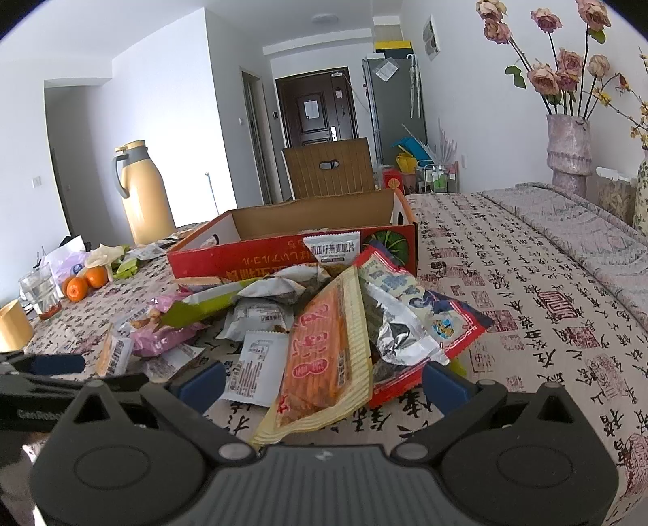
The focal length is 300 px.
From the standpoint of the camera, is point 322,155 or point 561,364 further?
point 322,155

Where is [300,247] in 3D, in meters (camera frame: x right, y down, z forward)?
(-0.028, -0.051, 0.339)

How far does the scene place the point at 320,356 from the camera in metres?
0.201

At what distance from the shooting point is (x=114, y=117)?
2.399 metres

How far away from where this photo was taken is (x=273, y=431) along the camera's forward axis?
177 millimetres

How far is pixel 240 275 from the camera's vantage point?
37.1 centimetres

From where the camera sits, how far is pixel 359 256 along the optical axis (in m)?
0.302

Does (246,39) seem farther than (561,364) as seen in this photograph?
Yes

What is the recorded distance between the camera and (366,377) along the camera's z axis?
0.153m

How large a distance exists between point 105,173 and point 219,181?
65.54 inches

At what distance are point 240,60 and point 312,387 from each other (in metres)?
4.046

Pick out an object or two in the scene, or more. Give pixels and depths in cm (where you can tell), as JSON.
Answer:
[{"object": "open red cardboard box", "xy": [259, 255], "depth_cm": 35.1}, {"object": "yellow cup", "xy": [12, 332]}, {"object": "long orange packet", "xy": [320, 360], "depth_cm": 19.8}, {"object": "glass", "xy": [41, 293]}]

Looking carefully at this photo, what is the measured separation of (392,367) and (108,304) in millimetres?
489

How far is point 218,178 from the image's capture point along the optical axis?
8.937ft

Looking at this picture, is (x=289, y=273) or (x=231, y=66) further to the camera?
(x=231, y=66)

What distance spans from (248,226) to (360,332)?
1.480ft

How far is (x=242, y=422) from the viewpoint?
0.653 feet

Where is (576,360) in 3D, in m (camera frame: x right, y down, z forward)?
(0.211, 0.057, 0.182)
